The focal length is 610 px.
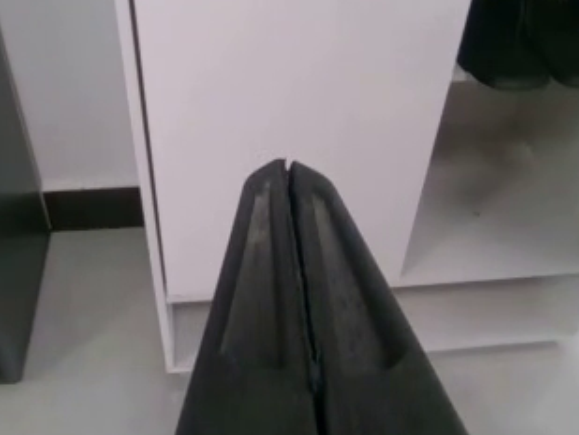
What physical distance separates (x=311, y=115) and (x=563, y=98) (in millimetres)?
410

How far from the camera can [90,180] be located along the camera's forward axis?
857mm

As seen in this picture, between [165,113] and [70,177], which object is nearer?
[165,113]

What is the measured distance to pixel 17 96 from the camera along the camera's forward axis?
0.755 m

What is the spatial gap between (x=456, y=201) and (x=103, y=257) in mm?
483

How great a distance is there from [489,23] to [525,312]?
0.353m

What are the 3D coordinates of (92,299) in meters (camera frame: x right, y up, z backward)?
(-0.265, -0.110, -0.799)

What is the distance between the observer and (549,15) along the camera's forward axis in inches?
24.91

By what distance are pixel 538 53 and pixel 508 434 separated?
1.402 feet

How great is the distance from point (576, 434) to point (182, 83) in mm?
606

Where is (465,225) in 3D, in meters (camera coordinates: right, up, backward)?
(0.208, -0.010, -0.745)

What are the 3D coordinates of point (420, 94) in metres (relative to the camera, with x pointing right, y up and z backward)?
(0.109, 0.103, -0.520)

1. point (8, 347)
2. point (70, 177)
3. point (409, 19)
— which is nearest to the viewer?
point (409, 19)

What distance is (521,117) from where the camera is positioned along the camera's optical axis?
863 mm

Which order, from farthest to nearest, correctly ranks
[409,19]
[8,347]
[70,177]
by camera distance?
[70,177], [8,347], [409,19]

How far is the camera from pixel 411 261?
2.313ft

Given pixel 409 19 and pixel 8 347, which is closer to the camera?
pixel 409 19

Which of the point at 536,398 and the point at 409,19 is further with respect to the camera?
the point at 536,398

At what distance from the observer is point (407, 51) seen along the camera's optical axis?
1.613ft

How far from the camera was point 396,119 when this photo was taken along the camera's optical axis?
53.2cm

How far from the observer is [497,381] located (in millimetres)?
772

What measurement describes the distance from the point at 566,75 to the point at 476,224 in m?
0.224

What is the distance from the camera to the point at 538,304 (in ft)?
2.505
